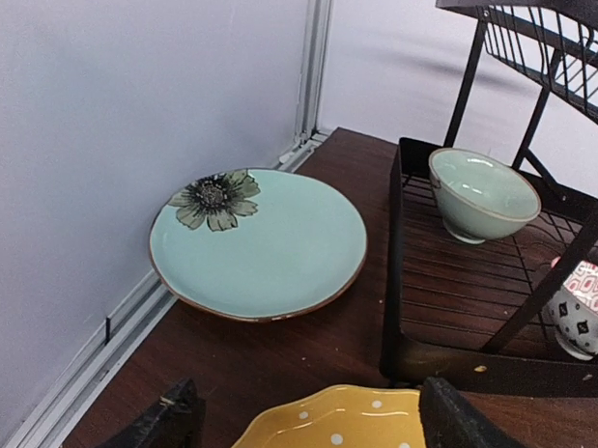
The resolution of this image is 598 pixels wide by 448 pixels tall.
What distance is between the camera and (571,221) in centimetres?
35.4

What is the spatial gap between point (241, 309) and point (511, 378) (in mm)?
196

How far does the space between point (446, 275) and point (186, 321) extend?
0.773 feet

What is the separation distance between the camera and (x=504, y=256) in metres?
0.312

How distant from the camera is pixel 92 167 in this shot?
0.698 feet

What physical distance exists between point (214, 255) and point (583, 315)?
308 mm

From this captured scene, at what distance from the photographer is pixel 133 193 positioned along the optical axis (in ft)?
0.869

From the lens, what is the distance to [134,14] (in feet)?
0.626

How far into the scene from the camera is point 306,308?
227 millimetres

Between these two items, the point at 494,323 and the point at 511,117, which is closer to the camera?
the point at 494,323

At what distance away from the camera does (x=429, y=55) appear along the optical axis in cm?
41.9

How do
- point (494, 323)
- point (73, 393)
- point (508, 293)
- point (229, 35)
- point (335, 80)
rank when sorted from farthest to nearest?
point (335, 80)
point (229, 35)
point (508, 293)
point (494, 323)
point (73, 393)

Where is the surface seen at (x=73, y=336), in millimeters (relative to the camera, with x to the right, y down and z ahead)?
(-198, 97, 226)

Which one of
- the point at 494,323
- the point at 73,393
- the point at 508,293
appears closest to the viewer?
the point at 73,393

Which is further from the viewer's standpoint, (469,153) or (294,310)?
(469,153)

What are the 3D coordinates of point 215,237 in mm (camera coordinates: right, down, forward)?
(-77, 12, 296)

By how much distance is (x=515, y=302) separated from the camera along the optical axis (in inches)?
10.35

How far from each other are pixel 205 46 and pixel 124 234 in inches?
7.65

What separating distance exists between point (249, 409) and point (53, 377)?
17.8 cm

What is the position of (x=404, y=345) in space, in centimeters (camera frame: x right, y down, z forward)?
(5.8, 6.7, 16.4)

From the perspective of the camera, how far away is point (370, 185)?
0.401m

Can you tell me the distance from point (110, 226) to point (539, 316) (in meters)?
0.404
